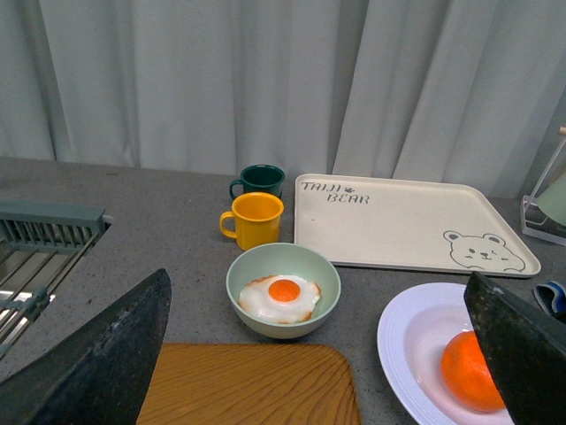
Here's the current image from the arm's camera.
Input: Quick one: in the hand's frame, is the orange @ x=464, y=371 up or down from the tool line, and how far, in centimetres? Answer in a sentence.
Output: For the arm to point straight at the orange @ x=464, y=371, its up/down shift in gripper coordinates is 23.0 centimetres down.
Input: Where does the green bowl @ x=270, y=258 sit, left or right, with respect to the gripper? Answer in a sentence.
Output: In the photo, the green bowl @ x=270, y=258 is found to the left of the gripper.
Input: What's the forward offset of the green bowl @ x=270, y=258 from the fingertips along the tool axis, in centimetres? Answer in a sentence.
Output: The green bowl @ x=270, y=258 lies ahead of the gripper tips, along the gripper axis, by 29.7 centimetres.
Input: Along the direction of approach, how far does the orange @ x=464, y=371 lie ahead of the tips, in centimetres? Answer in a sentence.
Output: The axial distance from the jaws to the orange @ x=464, y=371 is 13.9 centimetres.
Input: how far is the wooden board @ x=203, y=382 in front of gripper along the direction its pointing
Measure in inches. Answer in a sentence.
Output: The wooden board @ x=203, y=382 lies ahead of the gripper tips, along the gripper axis, by 5.5 inches.
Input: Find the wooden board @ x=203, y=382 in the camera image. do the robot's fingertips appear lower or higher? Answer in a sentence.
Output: The robot's fingertips are higher in the camera image.
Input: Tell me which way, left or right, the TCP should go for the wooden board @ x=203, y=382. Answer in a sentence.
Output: The lateral correction needed for the wooden board @ x=203, y=382 is to the left.
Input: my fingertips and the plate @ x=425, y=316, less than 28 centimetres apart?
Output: no
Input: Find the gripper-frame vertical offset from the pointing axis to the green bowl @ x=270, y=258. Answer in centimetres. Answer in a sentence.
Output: For the arm to point straight at the green bowl @ x=270, y=258, its up/down shift in the gripper's own frame is 21.2 centimetres down.
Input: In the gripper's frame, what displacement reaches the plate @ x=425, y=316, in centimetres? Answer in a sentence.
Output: In the end effector's own frame, reaching the plate @ x=425, y=316 takes a move of 16.3 centimetres right, 24.9 centimetres down and 22.9 centimetres forward.
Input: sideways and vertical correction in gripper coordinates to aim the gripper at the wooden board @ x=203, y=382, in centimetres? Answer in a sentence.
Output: The sideways and vertical offset from the gripper's axis to the wooden board @ x=203, y=382 is 8.7 centimetres left and 24.5 centimetres down.
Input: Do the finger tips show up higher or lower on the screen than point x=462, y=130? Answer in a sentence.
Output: In the frame, the finger tips appear lower than point x=462, y=130.
